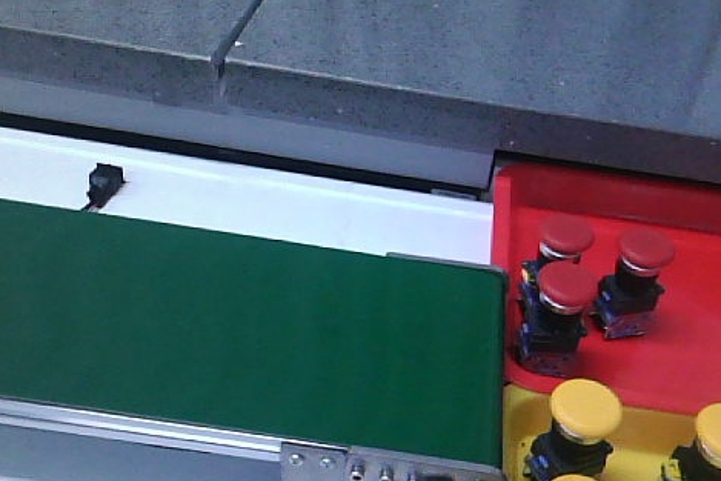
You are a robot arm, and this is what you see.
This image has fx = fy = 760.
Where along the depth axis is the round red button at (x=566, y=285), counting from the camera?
~461 millimeters
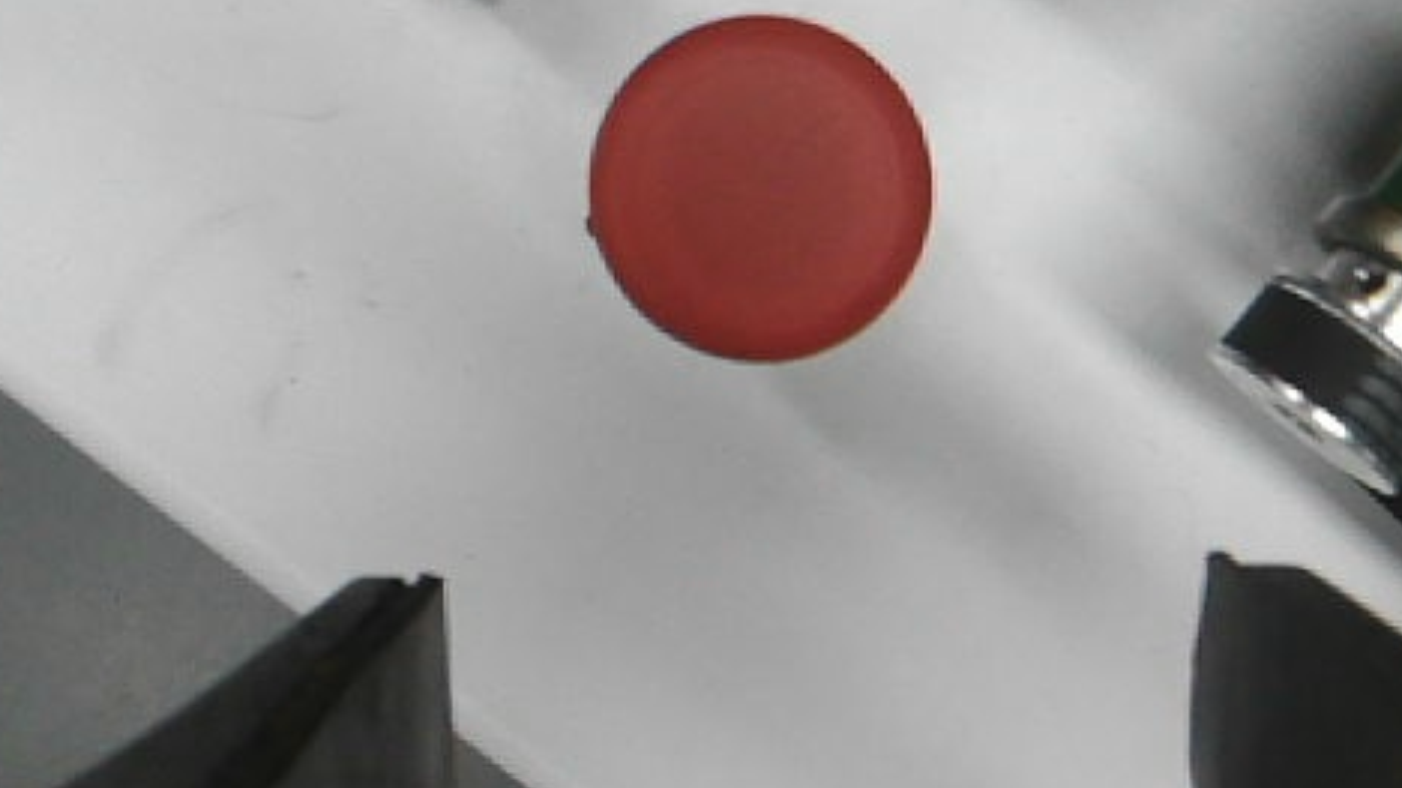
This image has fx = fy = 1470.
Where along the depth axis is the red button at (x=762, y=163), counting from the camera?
~162 millimeters
